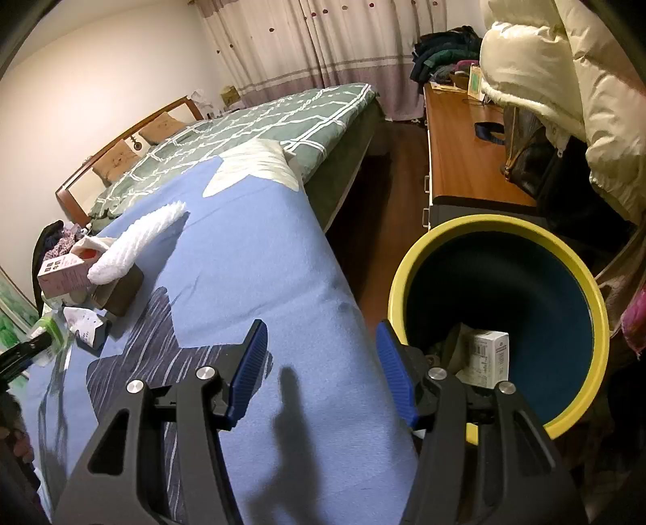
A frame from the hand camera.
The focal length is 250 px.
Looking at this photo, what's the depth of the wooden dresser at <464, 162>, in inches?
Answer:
21.2
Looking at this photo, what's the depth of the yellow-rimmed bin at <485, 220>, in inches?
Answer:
8.9
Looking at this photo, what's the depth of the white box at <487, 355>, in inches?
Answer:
9.7
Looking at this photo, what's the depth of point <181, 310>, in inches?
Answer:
7.1
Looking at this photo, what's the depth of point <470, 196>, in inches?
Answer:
17.5
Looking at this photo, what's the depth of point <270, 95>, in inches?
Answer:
102.7
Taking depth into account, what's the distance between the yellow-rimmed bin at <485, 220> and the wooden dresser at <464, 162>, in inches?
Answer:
17.0
